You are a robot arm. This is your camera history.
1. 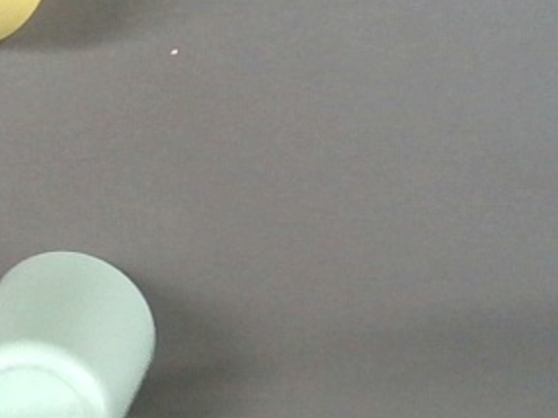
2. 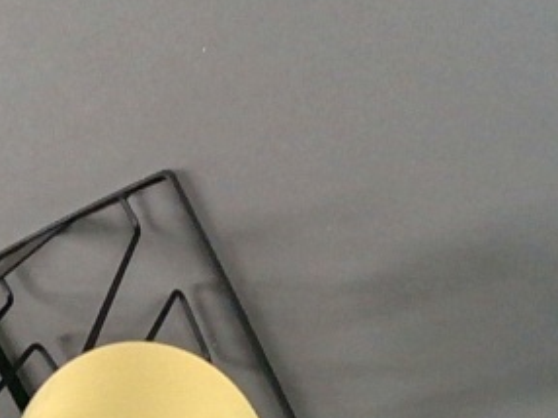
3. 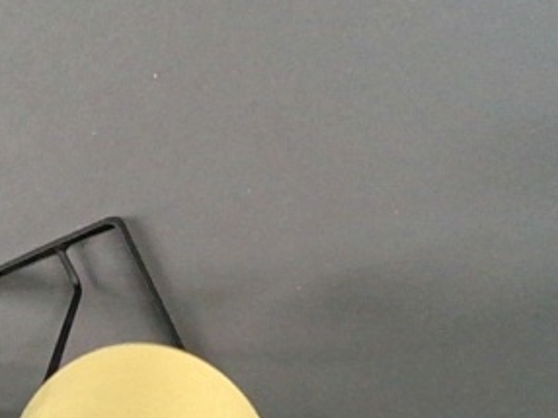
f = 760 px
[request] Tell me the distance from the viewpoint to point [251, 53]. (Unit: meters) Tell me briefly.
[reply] Estimated at 0.298 m.
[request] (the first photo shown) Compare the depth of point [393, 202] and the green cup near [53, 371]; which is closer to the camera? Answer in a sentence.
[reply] The green cup near [53, 371] is closer.
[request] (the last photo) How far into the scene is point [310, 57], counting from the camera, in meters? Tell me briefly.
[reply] 0.300 m.
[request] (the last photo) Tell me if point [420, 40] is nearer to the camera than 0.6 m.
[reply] Yes
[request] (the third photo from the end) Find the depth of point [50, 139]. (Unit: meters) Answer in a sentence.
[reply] It's about 0.310 m away.
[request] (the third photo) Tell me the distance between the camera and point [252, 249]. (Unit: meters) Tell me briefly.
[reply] 0.309 m, roughly.
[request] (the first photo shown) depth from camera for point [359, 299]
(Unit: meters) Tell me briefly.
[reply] 0.343 m or so.
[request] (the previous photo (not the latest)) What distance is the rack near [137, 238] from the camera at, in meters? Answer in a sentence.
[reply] The depth is 0.370 m.
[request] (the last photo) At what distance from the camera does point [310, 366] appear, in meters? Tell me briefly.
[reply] Approximately 0.318 m.
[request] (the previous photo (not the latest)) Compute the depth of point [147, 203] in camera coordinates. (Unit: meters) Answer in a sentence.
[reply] It's 0.368 m away.
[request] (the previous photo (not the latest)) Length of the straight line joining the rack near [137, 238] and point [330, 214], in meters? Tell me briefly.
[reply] About 0.095 m apart.
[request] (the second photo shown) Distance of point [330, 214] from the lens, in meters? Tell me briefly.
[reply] Close to 0.368 m.
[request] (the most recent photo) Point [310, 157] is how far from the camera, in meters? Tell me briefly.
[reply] 0.306 m from the camera.
